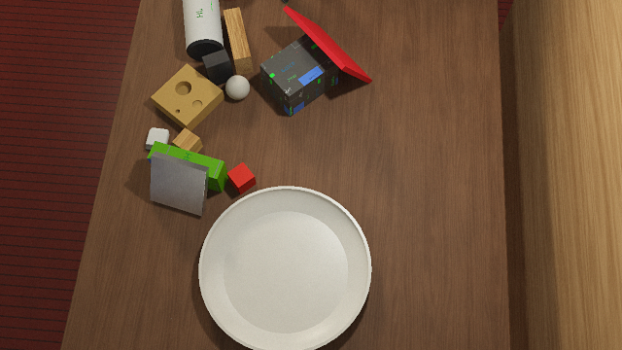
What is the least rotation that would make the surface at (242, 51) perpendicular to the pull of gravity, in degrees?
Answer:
~0 deg.
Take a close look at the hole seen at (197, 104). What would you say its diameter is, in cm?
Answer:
~1.8 centimeters.
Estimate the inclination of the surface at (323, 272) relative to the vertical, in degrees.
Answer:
~90 deg.
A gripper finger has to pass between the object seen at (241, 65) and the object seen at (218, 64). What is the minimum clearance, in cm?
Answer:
~0.7 centimeters.
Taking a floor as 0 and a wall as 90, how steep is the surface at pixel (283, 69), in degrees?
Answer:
~0 deg.
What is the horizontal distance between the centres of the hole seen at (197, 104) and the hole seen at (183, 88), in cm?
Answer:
~4.2 centimeters.
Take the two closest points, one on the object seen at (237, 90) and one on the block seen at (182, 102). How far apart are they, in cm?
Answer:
~0.6 centimeters.
